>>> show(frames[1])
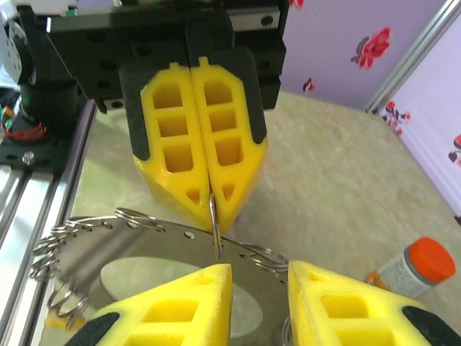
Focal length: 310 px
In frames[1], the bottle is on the right.
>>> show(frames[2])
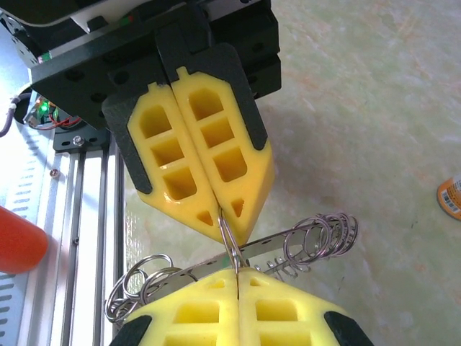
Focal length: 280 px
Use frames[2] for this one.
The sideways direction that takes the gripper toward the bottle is left.
